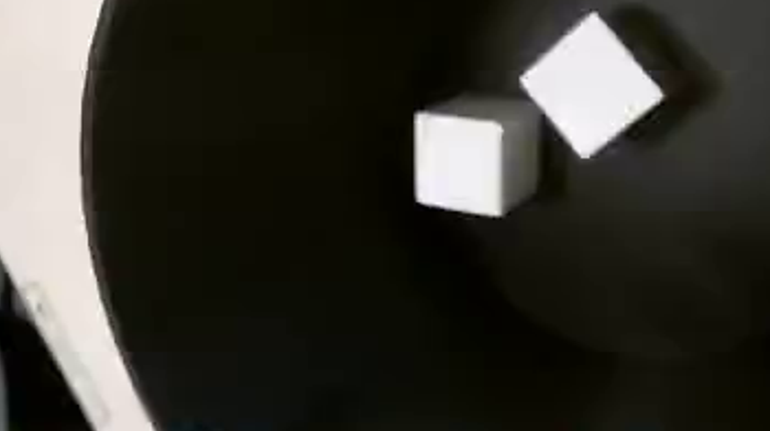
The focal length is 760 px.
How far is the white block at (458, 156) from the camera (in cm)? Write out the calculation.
True size ~ 3.2 cm
Opposite edges: (416, 156), (537, 156)
Size in the image = 537 - 416 = 121 px
Depth = focal length * true size / size in the image = 760 * 3.2 / 121 = 20.1 cm
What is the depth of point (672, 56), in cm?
18.6
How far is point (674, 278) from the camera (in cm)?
19.9
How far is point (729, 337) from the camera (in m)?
0.196
